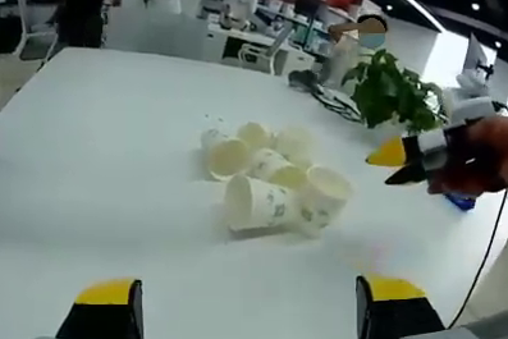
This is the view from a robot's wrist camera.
### Does the white paper cup near (256, 204) stretch wider than 120 mm? Return a boolean.
False

### Can you see whether the white paper cup near (256, 204) or the potted plant near (389, 92) is farther from the camera?
The potted plant, I'd say.

### Work out how long the white paper cup near (256, 204) is. (in mm) No need to be exact.
It's about 95 mm long.

